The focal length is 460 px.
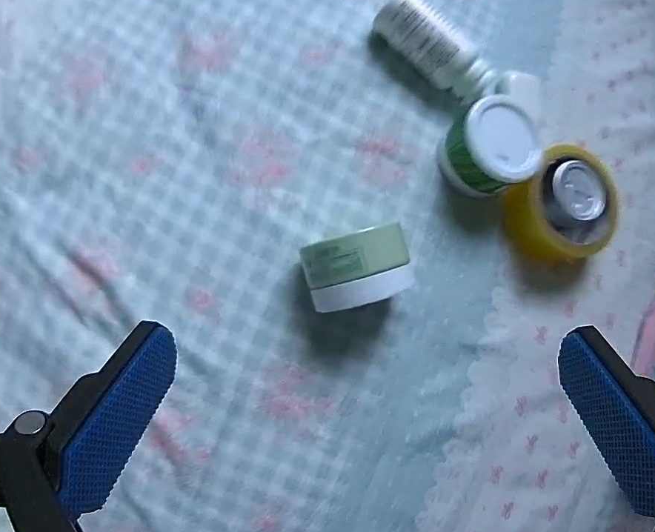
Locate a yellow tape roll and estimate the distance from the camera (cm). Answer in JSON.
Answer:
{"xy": [560, 206], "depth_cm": 32.3}

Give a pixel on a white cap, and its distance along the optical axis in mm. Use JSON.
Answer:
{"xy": [490, 145], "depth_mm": 302}

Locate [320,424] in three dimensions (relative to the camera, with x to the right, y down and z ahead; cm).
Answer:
(-0.6, 11.2, 30.7)

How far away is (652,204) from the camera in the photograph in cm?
37.6

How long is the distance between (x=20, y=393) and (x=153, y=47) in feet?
0.939

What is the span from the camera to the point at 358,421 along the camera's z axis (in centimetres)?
31.2

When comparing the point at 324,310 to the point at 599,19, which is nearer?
the point at 324,310

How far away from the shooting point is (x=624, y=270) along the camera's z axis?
362 mm

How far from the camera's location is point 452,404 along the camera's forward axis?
32.5 cm

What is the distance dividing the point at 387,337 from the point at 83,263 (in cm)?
22.3

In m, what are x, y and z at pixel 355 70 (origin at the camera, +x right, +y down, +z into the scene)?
(0.021, -0.156, 0.342)

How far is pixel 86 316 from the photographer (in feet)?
0.941

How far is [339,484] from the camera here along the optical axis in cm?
30.2

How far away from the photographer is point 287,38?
33.6 cm

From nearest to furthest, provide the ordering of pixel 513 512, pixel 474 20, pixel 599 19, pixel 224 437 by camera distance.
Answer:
pixel 224 437 → pixel 513 512 → pixel 474 20 → pixel 599 19

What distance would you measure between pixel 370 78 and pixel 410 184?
93 millimetres

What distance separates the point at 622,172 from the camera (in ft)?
1.228

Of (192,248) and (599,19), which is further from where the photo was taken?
(599,19)

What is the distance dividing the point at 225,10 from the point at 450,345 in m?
0.325
